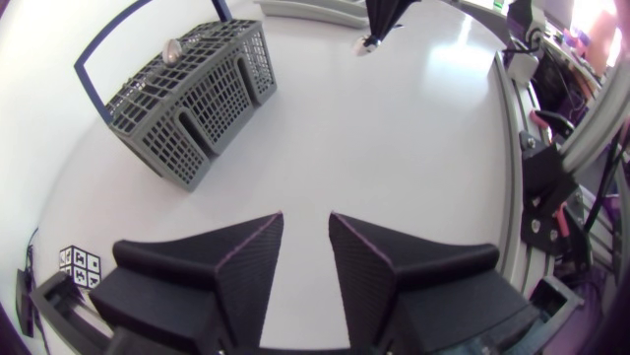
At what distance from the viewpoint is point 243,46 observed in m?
0.24

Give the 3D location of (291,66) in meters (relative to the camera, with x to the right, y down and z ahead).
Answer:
(-0.025, -0.168, 0.373)

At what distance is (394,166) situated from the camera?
24.3 cm

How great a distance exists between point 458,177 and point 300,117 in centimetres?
21.9

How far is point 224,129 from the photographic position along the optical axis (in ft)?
0.90

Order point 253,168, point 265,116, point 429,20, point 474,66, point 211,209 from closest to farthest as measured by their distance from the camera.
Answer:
point 211,209 < point 253,168 < point 265,116 < point 474,66 < point 429,20

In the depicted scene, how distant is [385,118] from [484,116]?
0.586ft

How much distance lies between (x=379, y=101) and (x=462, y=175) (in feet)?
0.51

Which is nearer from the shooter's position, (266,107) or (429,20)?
(266,107)

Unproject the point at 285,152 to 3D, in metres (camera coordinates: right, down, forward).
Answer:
(-0.024, -0.010, 0.271)

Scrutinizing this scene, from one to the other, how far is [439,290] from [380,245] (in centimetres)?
2.2

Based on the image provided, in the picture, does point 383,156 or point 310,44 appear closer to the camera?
point 383,156

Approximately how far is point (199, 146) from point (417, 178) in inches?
10.25

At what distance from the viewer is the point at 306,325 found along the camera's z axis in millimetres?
164

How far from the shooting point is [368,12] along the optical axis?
209mm

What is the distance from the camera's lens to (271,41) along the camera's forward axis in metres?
0.44

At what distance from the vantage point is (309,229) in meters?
0.22

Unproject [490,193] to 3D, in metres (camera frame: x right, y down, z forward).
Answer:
(0.227, 0.040, 0.203)

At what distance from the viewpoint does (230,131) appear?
0.28 metres

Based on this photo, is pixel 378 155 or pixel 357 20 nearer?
pixel 378 155

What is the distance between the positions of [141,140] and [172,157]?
0.160 ft

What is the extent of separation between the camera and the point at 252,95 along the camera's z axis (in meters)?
0.30

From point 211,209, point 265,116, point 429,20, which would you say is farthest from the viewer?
point 429,20
